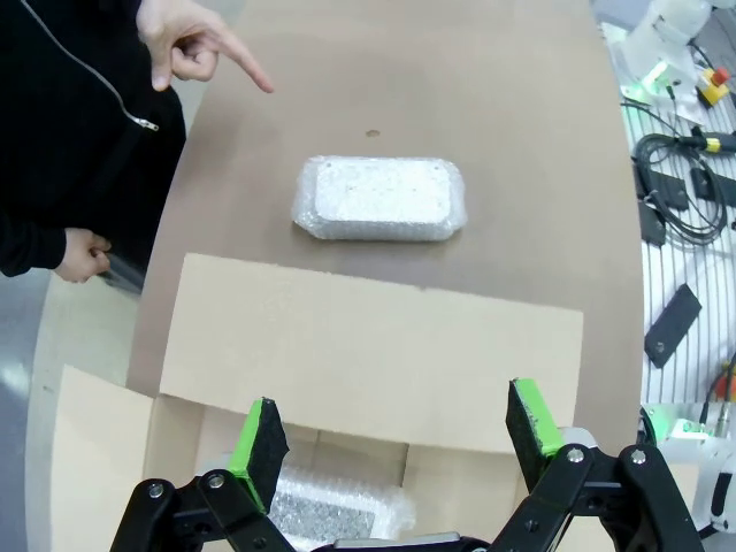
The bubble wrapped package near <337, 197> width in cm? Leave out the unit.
8.5
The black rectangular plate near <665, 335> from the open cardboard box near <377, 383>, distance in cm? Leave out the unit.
52.8
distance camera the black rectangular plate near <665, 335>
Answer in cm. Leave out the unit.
54.6
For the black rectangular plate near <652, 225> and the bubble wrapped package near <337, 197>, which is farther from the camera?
black rectangular plate
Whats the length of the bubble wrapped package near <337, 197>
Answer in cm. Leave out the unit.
17.2
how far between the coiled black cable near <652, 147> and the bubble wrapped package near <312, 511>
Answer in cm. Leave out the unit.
81.4
